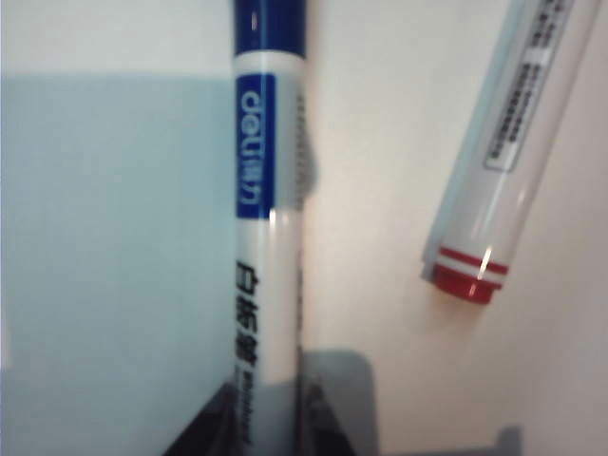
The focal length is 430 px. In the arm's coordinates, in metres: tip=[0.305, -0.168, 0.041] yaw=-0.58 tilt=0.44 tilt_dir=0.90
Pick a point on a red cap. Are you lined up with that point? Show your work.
Red cap: at (450, 280)
Going straight down, the gripper lands at: (269, 402)
Offset right in the image ≈ 0.040 m
Offset up in the image ≈ 0.027 m
Image right, in the arm's axes = (cos(yaw), sin(yaw)) = (cos(-0.58), sin(-0.58)) = (0.836, -0.548)
Image up, in the arm's axes = (-sin(yaw), cos(yaw)) = (0.548, 0.836)
Move = offset right * image right + offset up * image up = 0.040 * (0.836, -0.548) + 0.027 * (0.548, 0.836) = (0.048, 0.001) m
New position = tip + move = (0.305, -0.168) + (0.048, 0.001) = (0.353, -0.167) m
Distance to move = sqrt(0.048^2 + 0.001^2) = 0.048 m
Lined up (within 0.02 m)? 0.048 >= 0.02, so no
